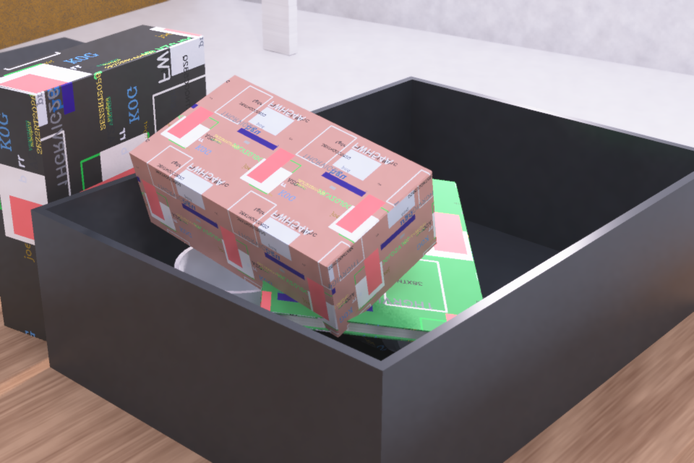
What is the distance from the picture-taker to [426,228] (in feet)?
2.345

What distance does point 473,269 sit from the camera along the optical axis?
2.513ft

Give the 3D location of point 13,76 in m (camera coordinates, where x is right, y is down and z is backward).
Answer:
(-0.227, -0.105, -0.775)

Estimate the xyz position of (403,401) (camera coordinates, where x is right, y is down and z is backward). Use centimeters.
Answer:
(2.9, 8.8, -59.0)

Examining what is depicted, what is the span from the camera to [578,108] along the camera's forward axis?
10.812ft

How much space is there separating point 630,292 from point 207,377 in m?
0.295

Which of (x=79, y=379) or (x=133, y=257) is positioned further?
(x=79, y=379)

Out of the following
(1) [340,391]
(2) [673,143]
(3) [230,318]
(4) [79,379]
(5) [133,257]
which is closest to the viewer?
(1) [340,391]

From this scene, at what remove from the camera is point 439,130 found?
1.009 m

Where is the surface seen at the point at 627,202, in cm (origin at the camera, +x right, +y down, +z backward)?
(22.2, -2.3, -90.4)

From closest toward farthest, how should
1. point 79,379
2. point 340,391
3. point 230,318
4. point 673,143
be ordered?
point 340,391 → point 230,318 → point 79,379 → point 673,143

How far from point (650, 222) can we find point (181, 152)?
0.314m

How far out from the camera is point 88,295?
732 mm

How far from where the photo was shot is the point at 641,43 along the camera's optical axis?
11.971ft

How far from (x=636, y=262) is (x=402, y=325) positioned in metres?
0.180

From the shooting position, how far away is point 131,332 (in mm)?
711

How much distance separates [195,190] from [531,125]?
0.349 meters

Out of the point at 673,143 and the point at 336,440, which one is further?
the point at 673,143

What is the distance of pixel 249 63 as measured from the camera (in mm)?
3697

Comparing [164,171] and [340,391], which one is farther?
[164,171]

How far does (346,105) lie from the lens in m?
0.953

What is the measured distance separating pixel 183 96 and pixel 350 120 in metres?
0.159

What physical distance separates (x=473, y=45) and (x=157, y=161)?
3273 millimetres
